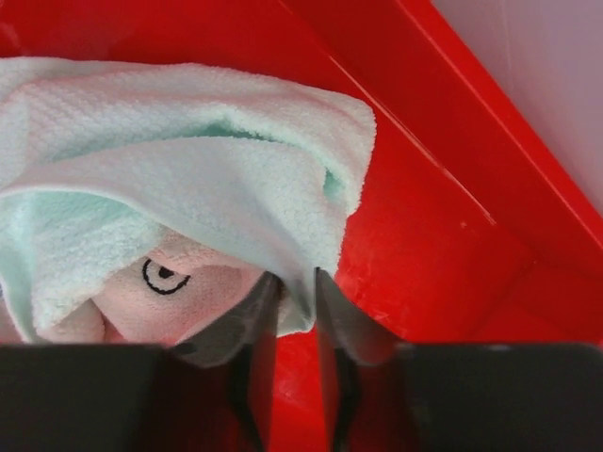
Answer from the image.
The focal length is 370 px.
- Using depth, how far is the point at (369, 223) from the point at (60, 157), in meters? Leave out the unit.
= 0.194
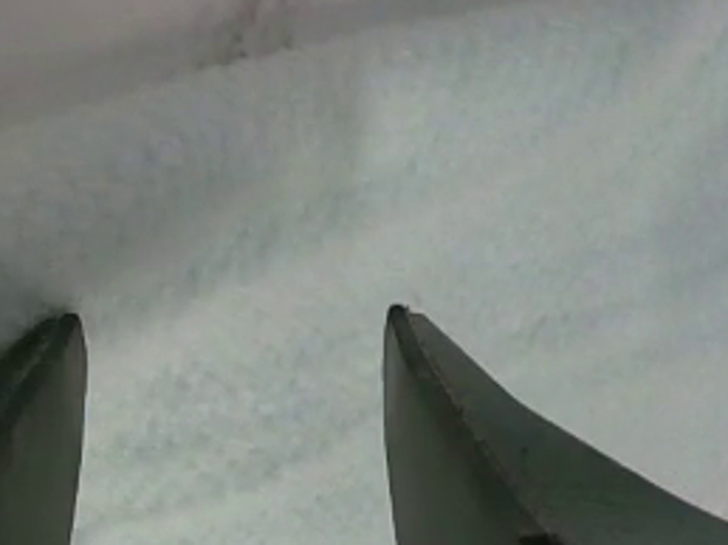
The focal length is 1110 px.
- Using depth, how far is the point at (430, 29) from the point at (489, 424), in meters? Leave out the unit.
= 0.085
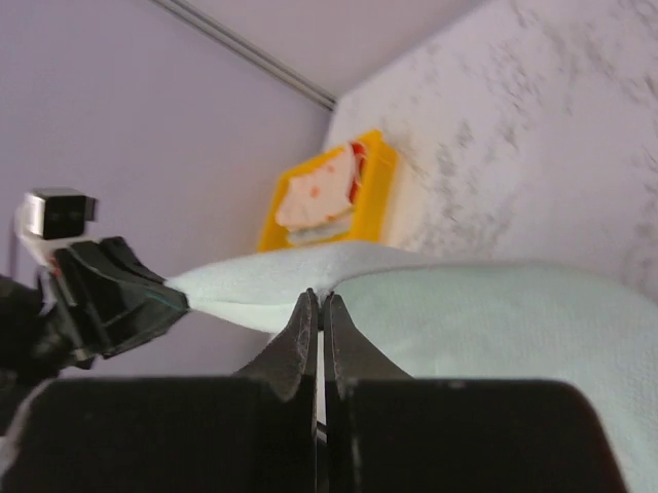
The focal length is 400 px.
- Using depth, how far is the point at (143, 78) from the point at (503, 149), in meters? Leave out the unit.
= 0.713
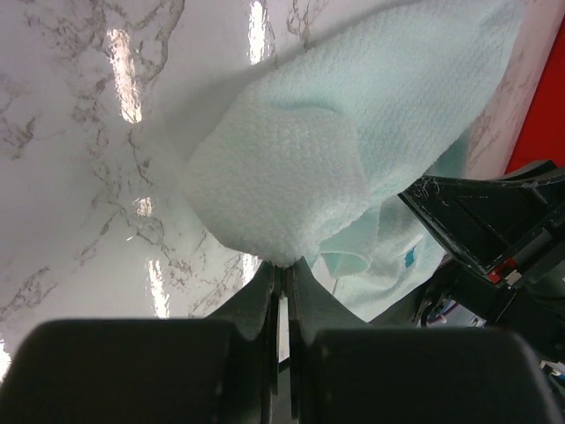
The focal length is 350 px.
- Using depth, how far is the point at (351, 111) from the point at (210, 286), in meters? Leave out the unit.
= 0.125
